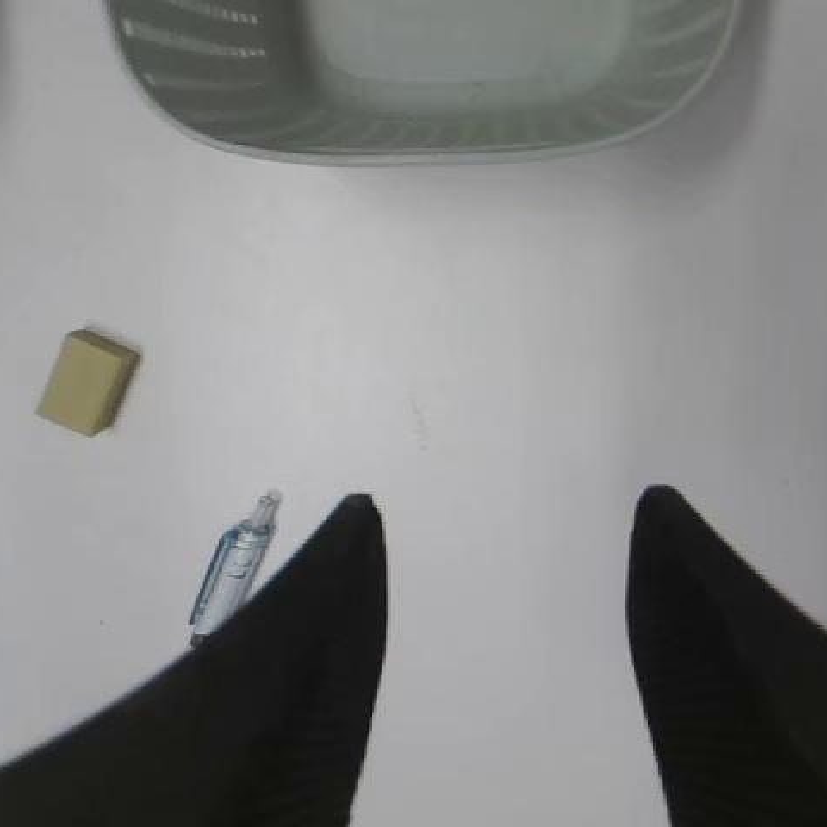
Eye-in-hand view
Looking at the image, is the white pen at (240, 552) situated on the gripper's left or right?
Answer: Left
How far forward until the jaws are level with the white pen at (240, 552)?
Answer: Around 15.7 centimeters
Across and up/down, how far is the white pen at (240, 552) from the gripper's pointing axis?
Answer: Left: 9.5 centimeters; down: 11.0 centimeters
